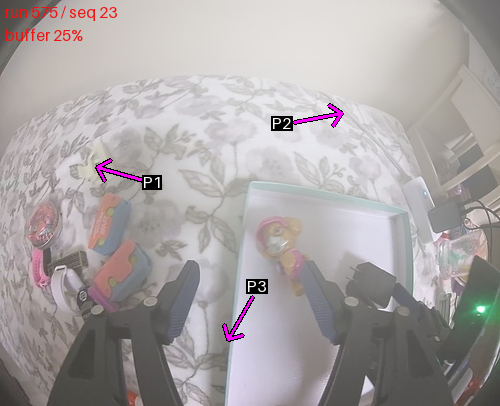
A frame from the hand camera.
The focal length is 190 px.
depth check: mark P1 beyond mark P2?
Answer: nope
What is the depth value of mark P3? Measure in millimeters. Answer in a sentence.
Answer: I'd say 166 millimeters.
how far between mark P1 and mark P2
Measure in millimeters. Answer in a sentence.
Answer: It's about 407 millimeters.
